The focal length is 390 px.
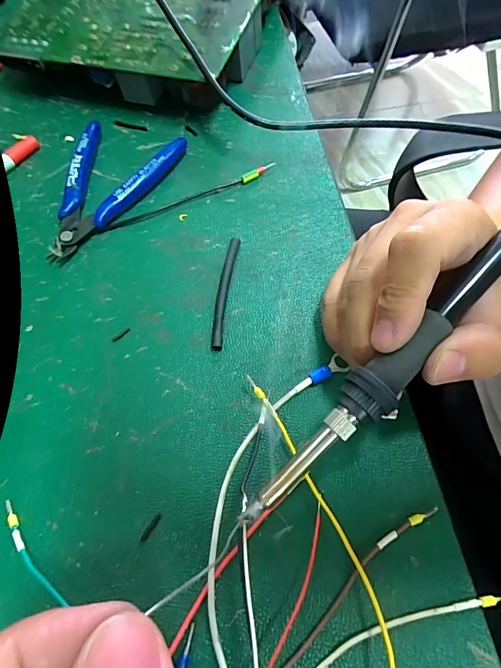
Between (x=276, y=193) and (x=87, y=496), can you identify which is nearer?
(x=87, y=496)

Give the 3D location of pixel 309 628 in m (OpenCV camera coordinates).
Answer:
(0.025, 0.122, 0.160)

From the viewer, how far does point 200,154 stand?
28.6 cm

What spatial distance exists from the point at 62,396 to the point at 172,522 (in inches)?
3.53

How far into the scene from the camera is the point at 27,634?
0.253 feet

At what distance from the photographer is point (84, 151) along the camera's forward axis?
0.276 metres

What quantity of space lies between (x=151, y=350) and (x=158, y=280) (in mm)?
47

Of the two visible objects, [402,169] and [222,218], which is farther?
[402,169]

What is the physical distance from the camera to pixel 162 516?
18.1 cm

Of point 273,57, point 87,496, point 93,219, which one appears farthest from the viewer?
point 273,57

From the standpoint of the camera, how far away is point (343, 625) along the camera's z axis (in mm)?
161

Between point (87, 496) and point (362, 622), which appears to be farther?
point (87, 496)

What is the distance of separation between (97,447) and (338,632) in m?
0.137

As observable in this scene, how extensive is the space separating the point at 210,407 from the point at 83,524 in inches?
3.12

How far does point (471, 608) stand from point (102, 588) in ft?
0.509

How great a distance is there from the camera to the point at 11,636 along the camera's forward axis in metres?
0.077

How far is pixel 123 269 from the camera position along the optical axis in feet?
0.797

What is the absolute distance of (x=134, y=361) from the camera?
8.48 inches

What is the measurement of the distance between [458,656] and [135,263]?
250mm

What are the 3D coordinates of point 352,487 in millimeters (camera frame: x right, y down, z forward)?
(49, 73, 185)

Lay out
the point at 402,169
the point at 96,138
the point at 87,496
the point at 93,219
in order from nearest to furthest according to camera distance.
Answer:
the point at 87,496 → the point at 93,219 → the point at 96,138 → the point at 402,169

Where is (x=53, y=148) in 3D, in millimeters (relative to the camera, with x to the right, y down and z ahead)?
(-152, -143, 298)

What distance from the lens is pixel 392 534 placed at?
0.171 metres
